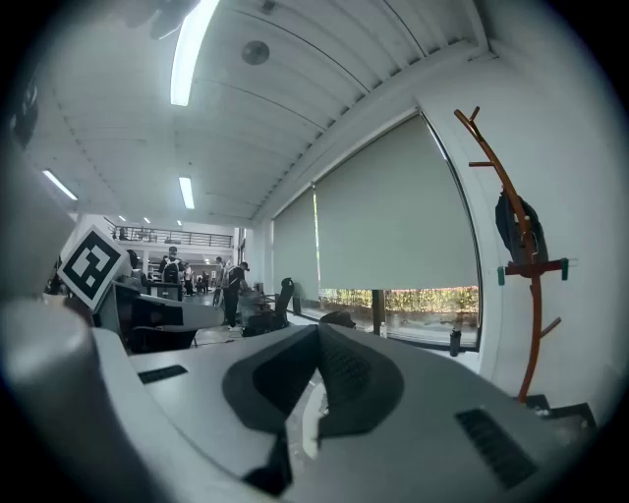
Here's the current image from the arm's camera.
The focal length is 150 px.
depth of point (234, 186) ... 2.61 m
distance from camera to point (375, 323) ... 1.34 m
point (409, 151) depth (from camera) ... 1.10 m
point (210, 159) depth value ... 1.80 m
point (270, 124) z distance from camera ... 1.46 m
farther of point (216, 236) and point (357, 151) ... point (216, 236)
